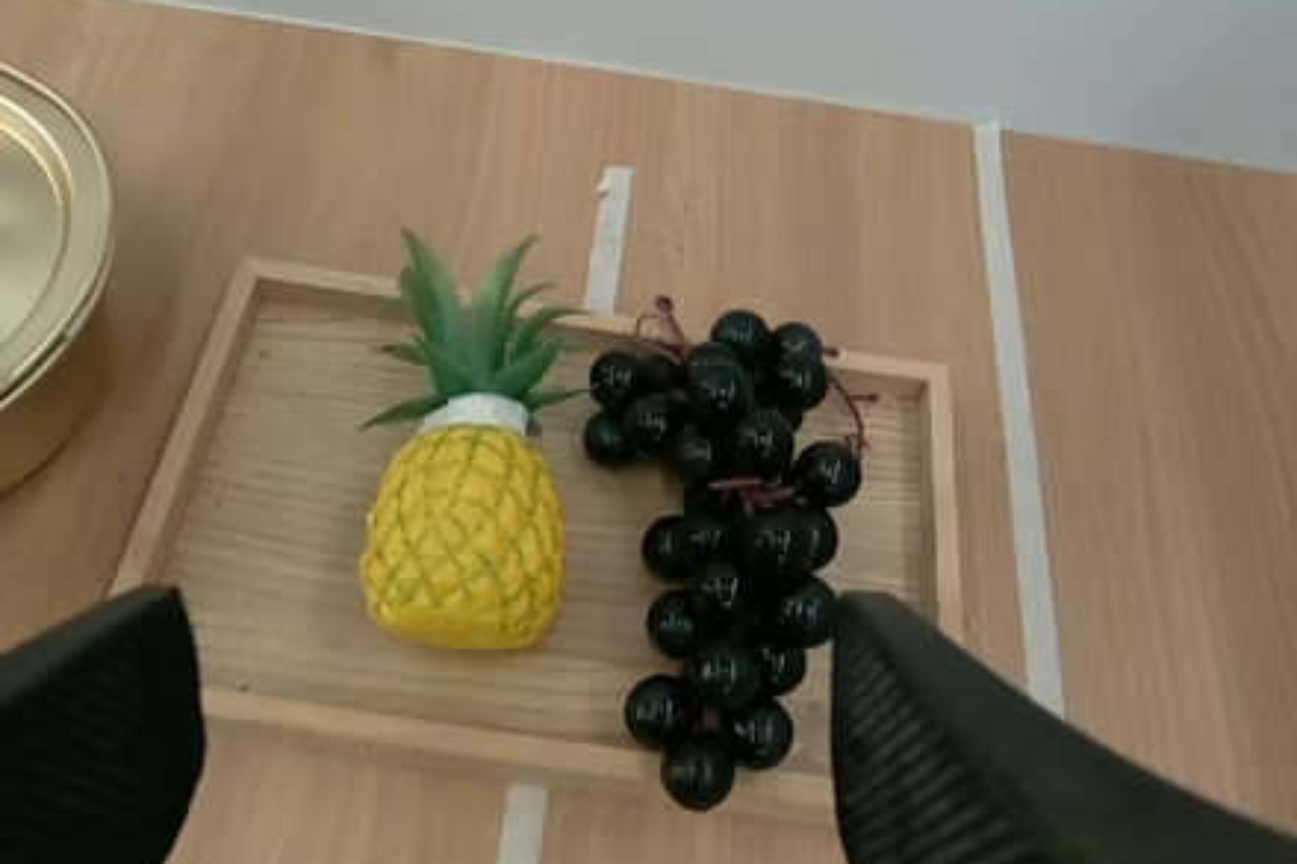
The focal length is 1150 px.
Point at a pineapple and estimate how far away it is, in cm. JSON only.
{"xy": [464, 561], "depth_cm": 31.4}
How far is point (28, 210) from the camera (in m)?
0.36
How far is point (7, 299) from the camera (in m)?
0.34
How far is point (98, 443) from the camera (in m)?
0.39
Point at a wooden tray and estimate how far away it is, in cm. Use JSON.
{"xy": [266, 479], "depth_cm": 38.1}
